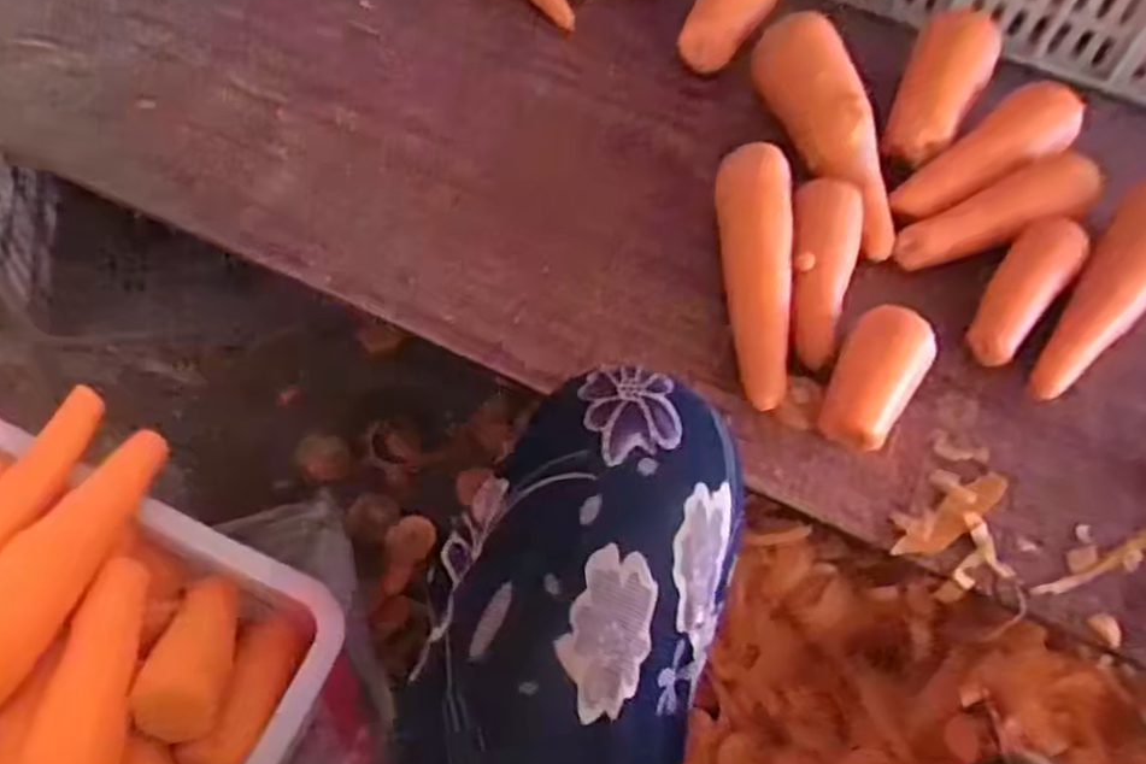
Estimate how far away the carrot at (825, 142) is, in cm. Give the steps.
Edges: (761, 34), (894, 241)
True size ≈ 17.4 cm
Apparent size = √((894 - 761)² + (241 - 34)²) = 246 px
Focal length ≈ 910 px
Depth = focal length · true size / apparent size = 910 · 17.4 / 246 = 64.4 cm
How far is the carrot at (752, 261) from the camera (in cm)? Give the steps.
Edges: (751, 143), (761, 412)
True size ≈ 17.2 cm
Apparent size = √((761 - 751)² + (412 - 143)²) = 269 px
Depth = focal length · true size / apparent size = 910 · 17.2 / 269 = 58.2 cm
